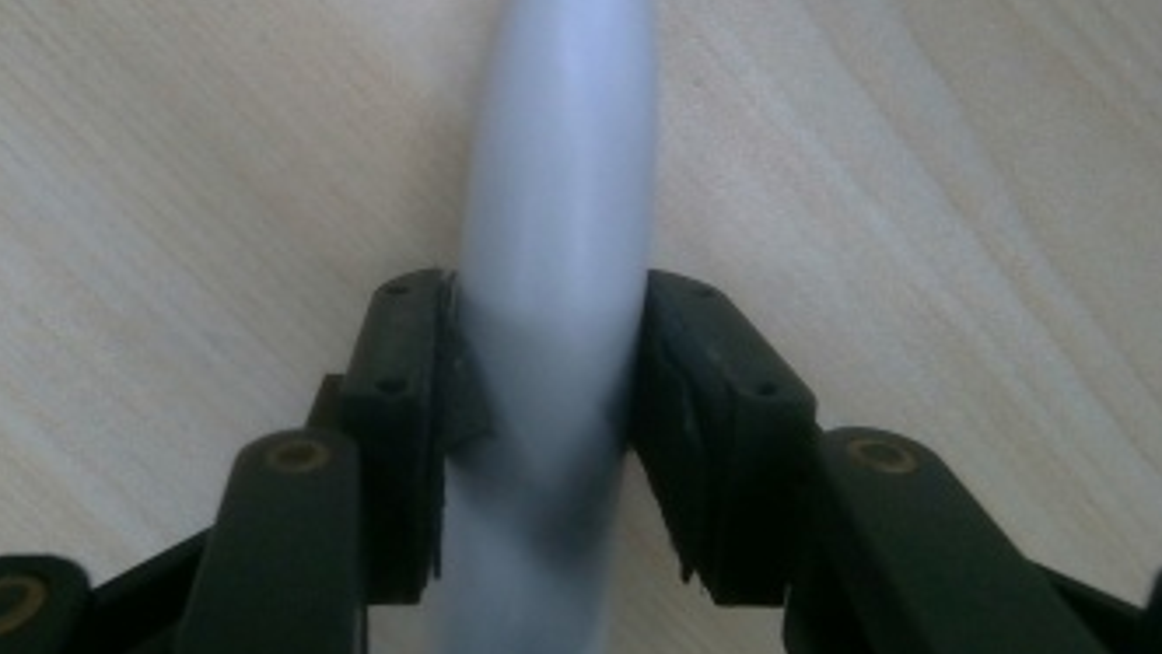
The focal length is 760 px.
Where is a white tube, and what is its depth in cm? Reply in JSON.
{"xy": [551, 271], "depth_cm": 8.5}
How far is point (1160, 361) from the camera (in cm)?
12.3
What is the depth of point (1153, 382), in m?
0.12
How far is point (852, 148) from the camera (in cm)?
11.7
